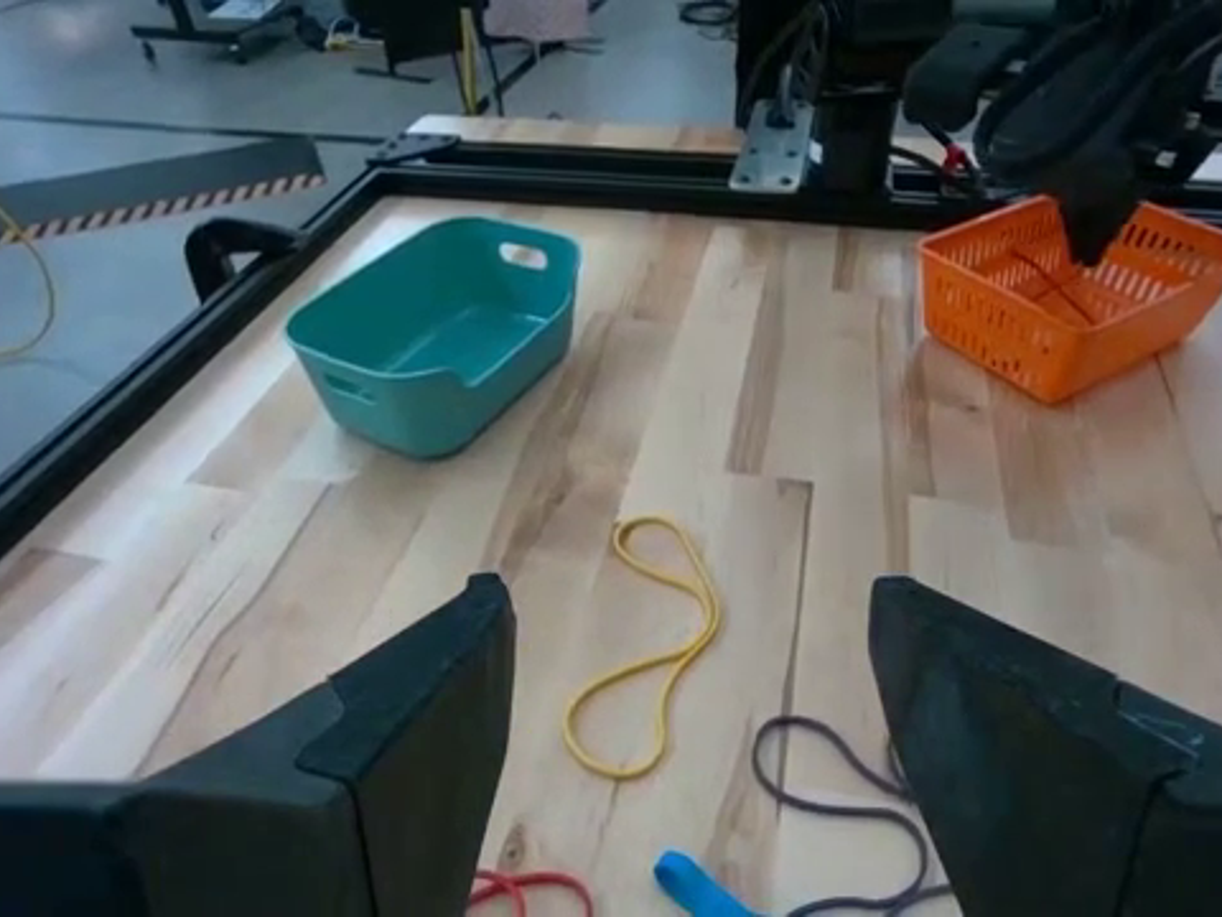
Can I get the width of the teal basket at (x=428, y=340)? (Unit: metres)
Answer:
That'd be about 0.163 m.
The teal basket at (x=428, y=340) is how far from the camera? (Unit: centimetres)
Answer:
It's roughly 49.9 cm from the lens.
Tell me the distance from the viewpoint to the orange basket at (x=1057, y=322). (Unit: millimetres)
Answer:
399 mm from the camera.
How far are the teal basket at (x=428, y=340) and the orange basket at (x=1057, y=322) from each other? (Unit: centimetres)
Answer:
My estimate is 34.3 cm.
